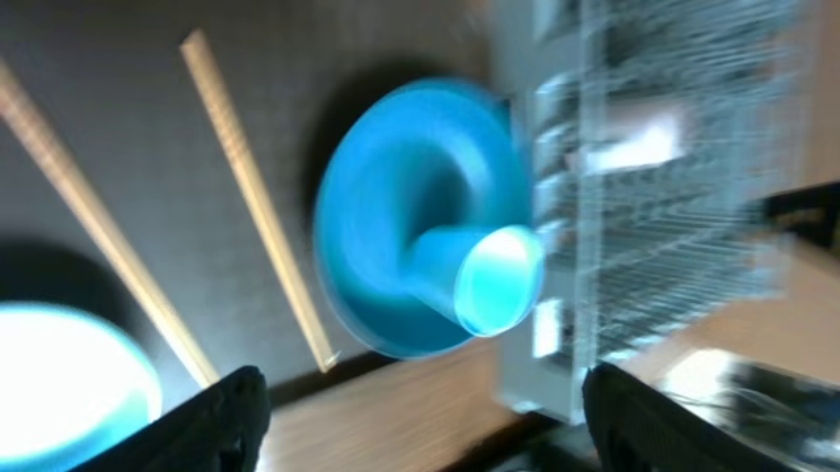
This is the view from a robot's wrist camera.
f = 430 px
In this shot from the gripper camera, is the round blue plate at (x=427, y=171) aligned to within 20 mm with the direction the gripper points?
no
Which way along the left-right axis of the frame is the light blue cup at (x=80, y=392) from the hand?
left
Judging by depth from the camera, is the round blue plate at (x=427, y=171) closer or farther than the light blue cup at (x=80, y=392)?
farther
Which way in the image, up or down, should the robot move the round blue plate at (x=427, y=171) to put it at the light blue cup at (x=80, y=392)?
down
